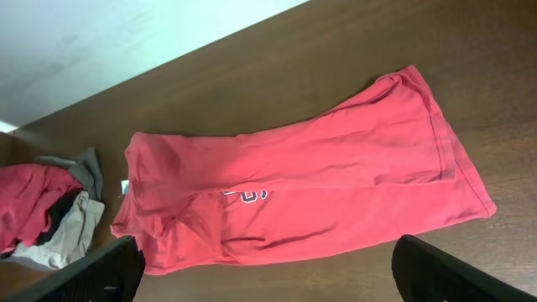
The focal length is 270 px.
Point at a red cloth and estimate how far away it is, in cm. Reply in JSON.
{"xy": [358, 176], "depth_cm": 45.1}
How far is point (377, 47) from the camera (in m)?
0.530
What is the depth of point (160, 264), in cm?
52.8
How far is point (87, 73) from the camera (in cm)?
76.0
